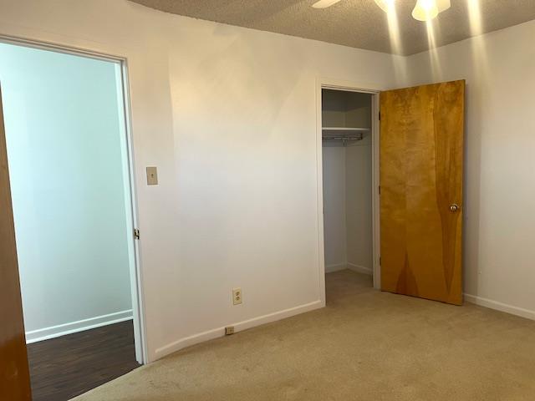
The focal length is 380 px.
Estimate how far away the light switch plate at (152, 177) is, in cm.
247.5
